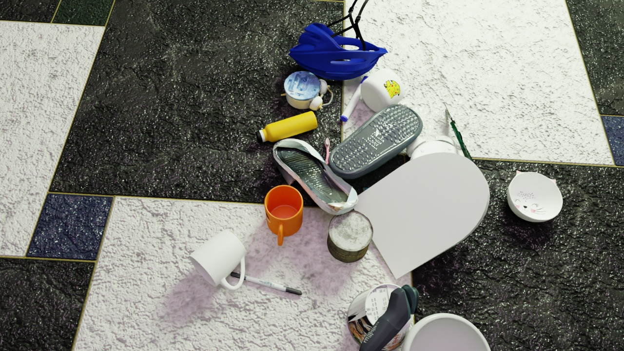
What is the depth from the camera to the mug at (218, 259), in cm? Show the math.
Edges: (205, 242), (240, 286)
Real span parallel to the image plane ≈ 11.3 cm
Span in the image = √((240 - 205)² + (286 - 242)²) = 56 px
Focal length ≈ 450 px
Depth = focal length × real span / span in the image = 450 × 11.3 / 56 = 90.8 cm
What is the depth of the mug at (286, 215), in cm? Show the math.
Edges: (273, 187), (281, 245)
Real span parallel to the image plane ≈ 12.1 cm
Span in the image = √((281 - 273)² + (245 - 187)²) = 59 px
Depth = focal length × real span / span in the image = 450 × 12.1 / 59 = 92.3 cm
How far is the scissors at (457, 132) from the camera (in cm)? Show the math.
Edges: (445, 107), (471, 160)
Real span parallel to the image plane ≈ 13.8 cm
Span in the image = √((471 - 445)² + (160 - 107)²) = 59 px
Depth = focal length × real span / span in the image = 450 × 13.8 / 59 = 105.3 cm
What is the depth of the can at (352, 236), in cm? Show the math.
Edges: (350, 210), (350, 262)
Real span parallel to the image plane ≈ 10.7 cm
Span in the image = 262 - 210 = 52 px
Depth = focal length × real span / span in the image = 450 × 10.7 / 52 = 92.6 cm
